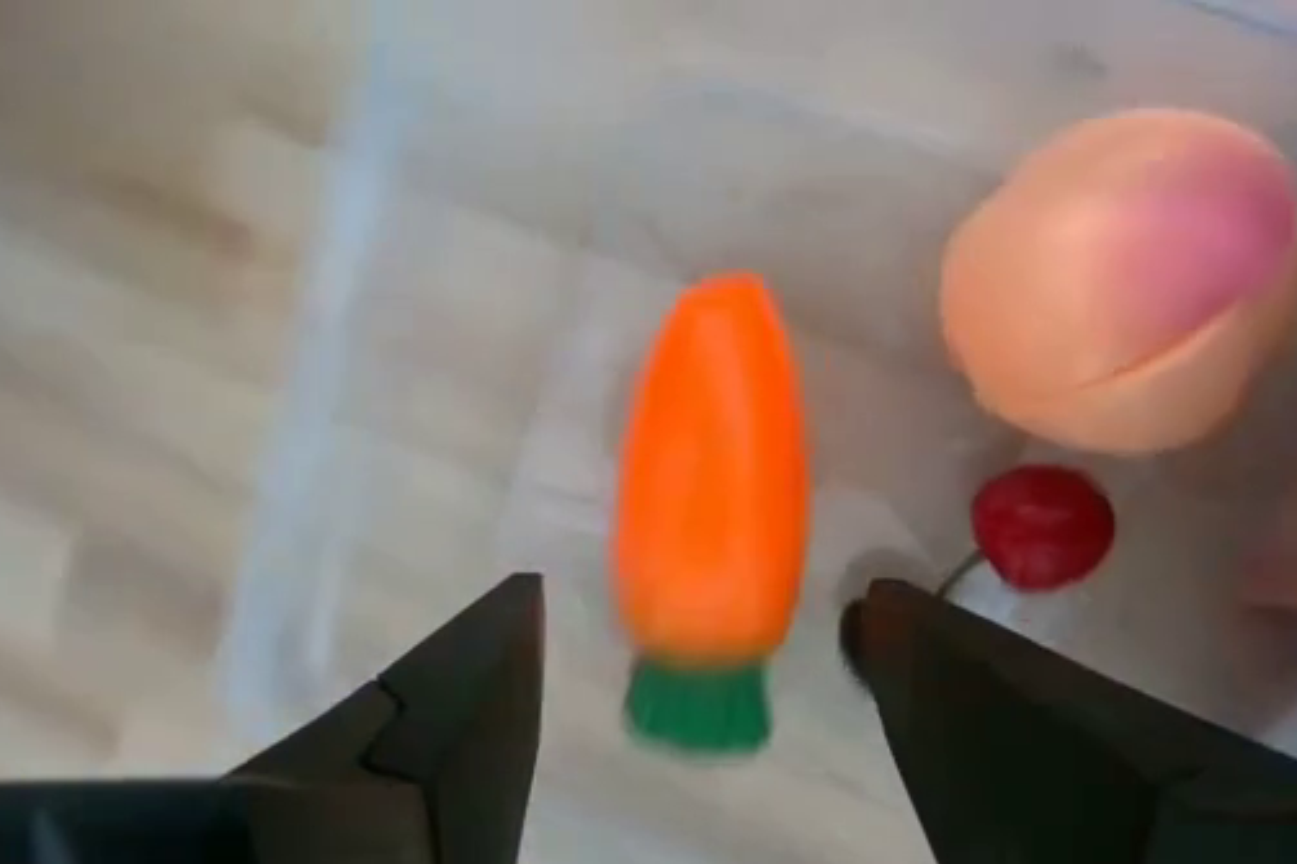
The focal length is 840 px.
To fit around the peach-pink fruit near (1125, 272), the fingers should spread 2 inches.
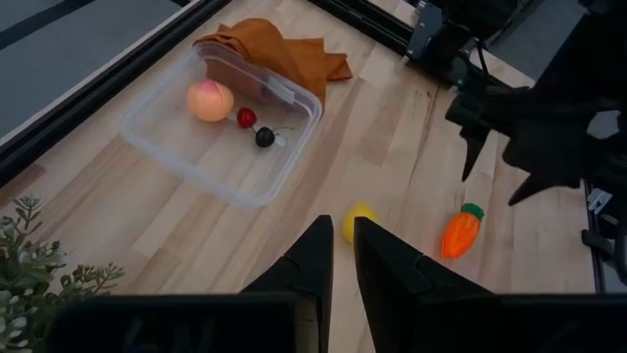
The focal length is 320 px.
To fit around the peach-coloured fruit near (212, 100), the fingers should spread 2 inches.
